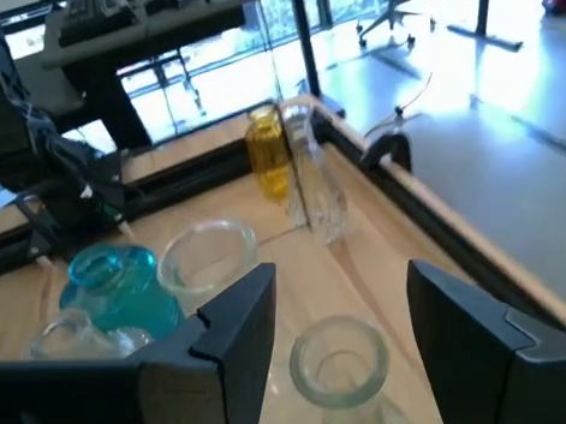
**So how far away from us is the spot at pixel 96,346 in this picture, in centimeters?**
19.0cm

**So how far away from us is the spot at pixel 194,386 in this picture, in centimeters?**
5.0cm

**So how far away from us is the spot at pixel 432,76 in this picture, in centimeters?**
256.0cm

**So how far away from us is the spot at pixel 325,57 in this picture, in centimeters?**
323.1cm

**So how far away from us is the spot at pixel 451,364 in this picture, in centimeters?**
7.8cm

